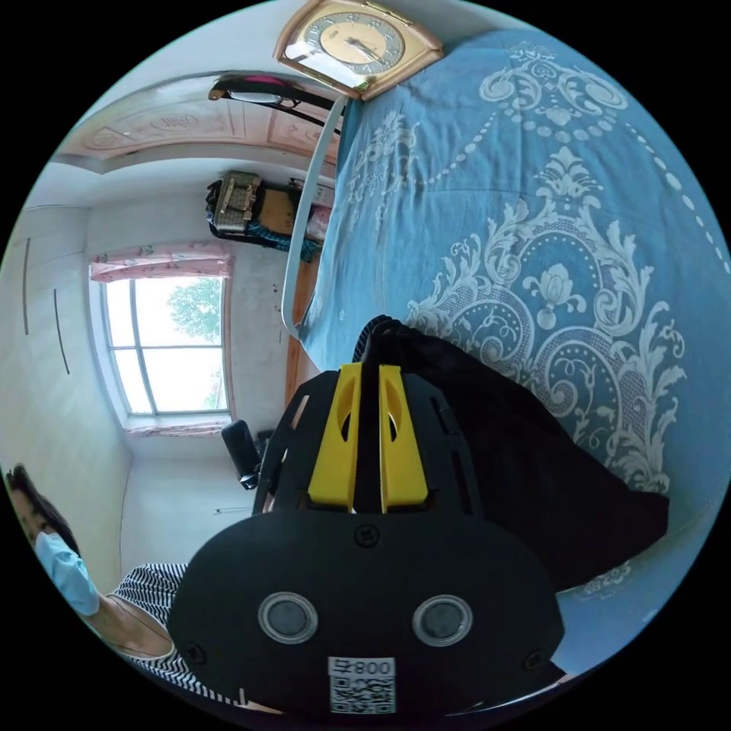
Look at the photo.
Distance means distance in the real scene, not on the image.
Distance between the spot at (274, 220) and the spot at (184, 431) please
3.97 metres.

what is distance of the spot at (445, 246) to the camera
0.30 metres.

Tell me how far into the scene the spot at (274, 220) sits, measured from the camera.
1.85 metres.

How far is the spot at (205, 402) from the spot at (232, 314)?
1.91 metres.

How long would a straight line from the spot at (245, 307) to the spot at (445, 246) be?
3.46 metres.

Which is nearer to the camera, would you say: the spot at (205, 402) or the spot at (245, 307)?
The spot at (245, 307).

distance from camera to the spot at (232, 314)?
2.90 metres.

